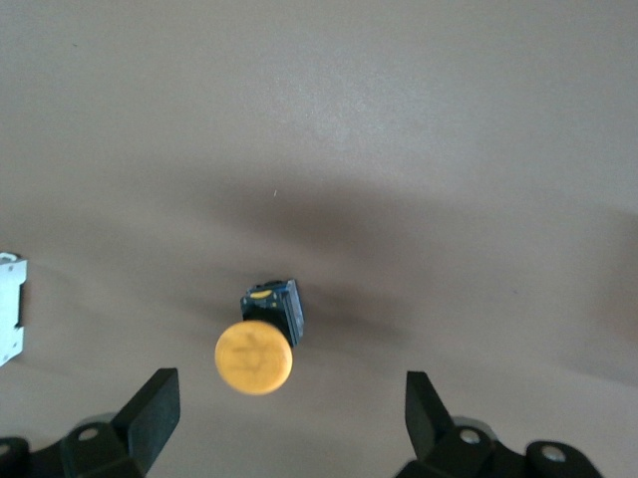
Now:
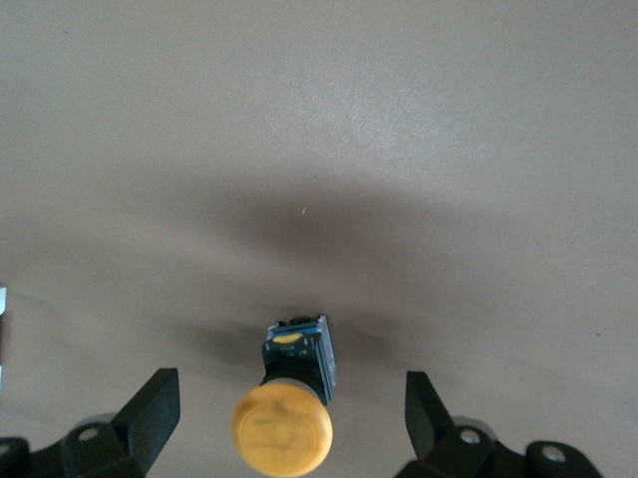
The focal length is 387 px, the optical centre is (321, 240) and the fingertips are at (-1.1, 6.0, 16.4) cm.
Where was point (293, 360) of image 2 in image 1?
[265, 311]
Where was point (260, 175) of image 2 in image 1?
[239, 164]
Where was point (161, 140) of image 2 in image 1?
[156, 136]
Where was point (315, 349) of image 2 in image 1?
[283, 302]
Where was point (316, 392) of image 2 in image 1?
[281, 331]
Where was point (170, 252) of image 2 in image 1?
[166, 229]
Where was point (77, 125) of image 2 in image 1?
[84, 123]
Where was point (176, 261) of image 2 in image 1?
[171, 236]
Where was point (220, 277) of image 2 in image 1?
[208, 249]
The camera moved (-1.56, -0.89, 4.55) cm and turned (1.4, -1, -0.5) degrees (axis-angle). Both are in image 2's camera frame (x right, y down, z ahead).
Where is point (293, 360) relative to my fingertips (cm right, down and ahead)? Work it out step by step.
In image 1: (265, 311)
Lens distortion: small
With the camera's turn undone = (265, 311) rotated by (-1.4, 1, 0.5) degrees = (271, 320)
Parallax in y = 320 - 360 = -40 px
Pixels from centre = 320 - 240 = 80 px
Depth = (focal length * move down - pixels from centre * move ahead) / parallax = (387 * (-0.89) - 80 * 4.55) / (-40) = (-344.43 - 364) / (-40) = -708.43 / (-40) = 17.7 cm
Right of the camera = (x - centre x) * depth / focal length = (293 - 321) * 17.7 / 387 = -1.3 cm
Down from the camera = (y - centre y) * depth / focal length = (360 - 240) * 17.7 / 387 = 5.5 cm
From the fingertips = (right, down, depth) - fingertips = (-1.3, 5.5, 17.7) - (-1.1, 6.0, 16.4) = (-0.2, -0.5, 1.3) cm
Between the fingers? maybe
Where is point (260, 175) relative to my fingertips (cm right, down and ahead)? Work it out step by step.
In image 1: (239, 164)
Lens distortion: small
With the camera's turn undone = (239, 164) rotated by (-1.4, 1, 0.5) degrees = (247, 173)
Parallax in x = 247 - 260 = -13 px
Pixels from centre = 247 - 321 = -74 px
Depth = (focal length * move right - pixels from centre * move ahead) / parallax = (387 * (-1.56) - (-74) * 4.55) / (-13) = (-603.72 - (-336.7)) / (-13) = -267.02 / (-13) = 20.5 cm
Right of the camera = (x - centre x) * depth / focal length = (260 - 321) * 20.5 / 387 = -3.2 cm
Down from the camera = (y - centre y) * depth / focal length = (175 - 240) * 20.5 / 387 = -3.4 cm
From the fingertips = (right, down, depth) - fingertips = (-3.2, -3.4, 20.5) - (-1.1, 6.0, 16.4) = (-2.1, -9.4, 4.1) cm
Between the fingers? no
